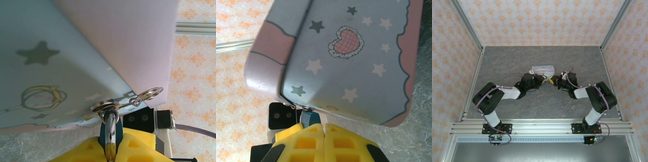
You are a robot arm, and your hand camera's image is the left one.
please estimate depth for the surface at x=212, y=96
Measure in cm.
Answer: 61
how much further is the surface at x=208, y=13 than the surface at x=140, y=136 from the cam
Measure in cm.
Answer: 49
Can you measure the surface at x=64, y=86 to the surface at x=140, y=136? Measure in cm.
Answer: 8
